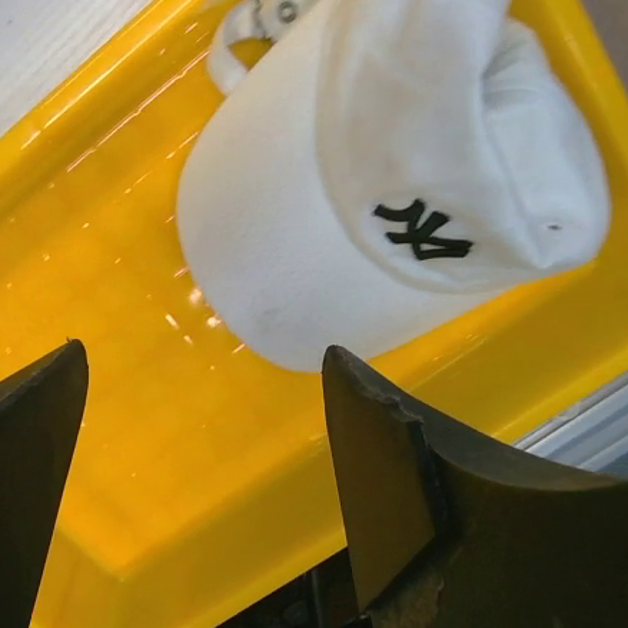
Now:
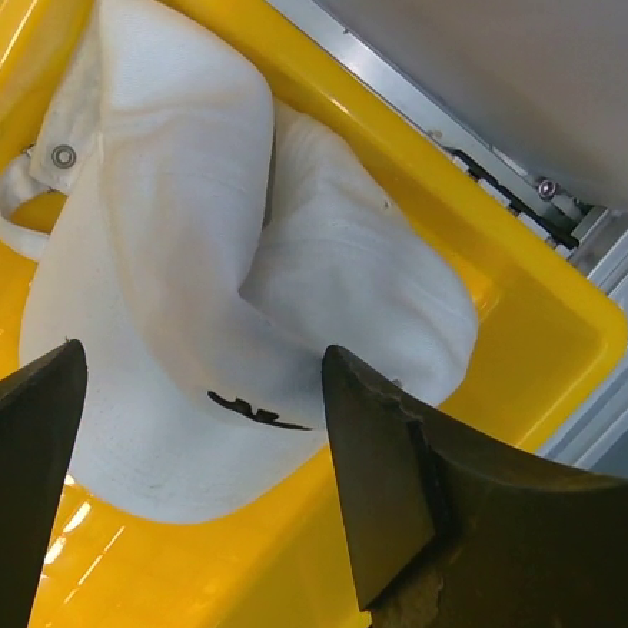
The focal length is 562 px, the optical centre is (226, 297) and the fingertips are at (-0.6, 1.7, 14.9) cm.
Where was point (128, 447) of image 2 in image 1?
[263, 264]
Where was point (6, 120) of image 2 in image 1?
out of view
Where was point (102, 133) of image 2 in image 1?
out of view
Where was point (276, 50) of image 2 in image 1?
out of view
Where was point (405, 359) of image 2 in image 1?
[562, 209]
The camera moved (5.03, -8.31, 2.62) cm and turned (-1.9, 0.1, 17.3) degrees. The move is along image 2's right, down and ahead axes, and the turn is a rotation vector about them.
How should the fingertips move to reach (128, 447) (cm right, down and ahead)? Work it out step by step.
In image 1: (263, 264)
Lens distortion: small
Without the rotation = (263, 264) rotated by (1.9, -0.1, -17.3) degrees = (248, 236)
Shift in y = 236 - 447 = -211 px
Pixels from centre = 236 - 297 = -61 px
Depth = (focal length × move down - pixels from centre × move ahead) / shift = (562 × (-8.31) - (-61) × 2.62) / (-211) = (-4670.22 - (-159.82)) / (-211) = -4510.4 / (-211) = 21.4 cm
Right of the camera = (x - centre x) × depth / focal length = (128 - 226) × 21.4 / 562 = -3.7 cm
Down from the camera = (y - centre y) × depth / focal length = (447 - 297) × 21.4 / 562 = 5.7 cm
Offset = (right, down, depth) - fingertips = (-3.7, 5.7, 21.4) - (-0.6, 1.7, 14.9) = (-3.1, 4.0, 6.5) cm
Between the fingers? no
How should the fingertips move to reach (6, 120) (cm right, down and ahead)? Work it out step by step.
In image 1: out of view, so can't triangulate
Depth by eye ≈ 18.7 cm
Right of the camera = (x - centre x) × depth / focal length = (6 - 226) × 18.7 / 562 = -7.3 cm
Down from the camera = (y - centre y) × depth / focal length = (120 - 297) × 18.7 / 562 = -5.9 cm
Offset = (right, down, depth) - fingertips = (-7.3, -5.9, 18.7) - (-0.6, 1.7, 14.9) = (-6.7, -7.6, 3.8) cm
Between the fingers? no
